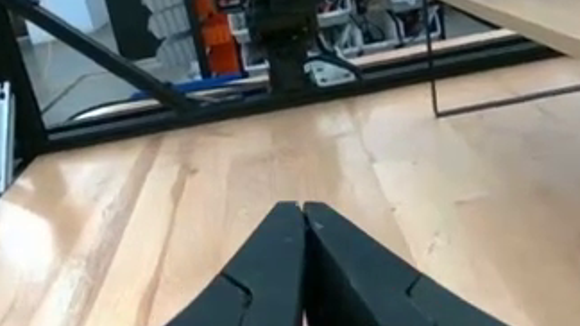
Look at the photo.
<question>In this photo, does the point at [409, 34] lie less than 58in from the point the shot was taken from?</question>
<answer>Nope</answer>
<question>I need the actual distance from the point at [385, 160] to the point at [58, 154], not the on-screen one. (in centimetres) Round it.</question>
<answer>Approx. 45cm</answer>
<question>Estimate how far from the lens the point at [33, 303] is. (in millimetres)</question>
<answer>Approx. 445mm</answer>
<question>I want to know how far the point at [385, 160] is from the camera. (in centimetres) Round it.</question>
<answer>Approx. 57cm</answer>
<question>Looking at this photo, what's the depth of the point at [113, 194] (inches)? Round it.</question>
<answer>Approx. 24in</answer>
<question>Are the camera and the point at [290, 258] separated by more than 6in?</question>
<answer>Nope</answer>
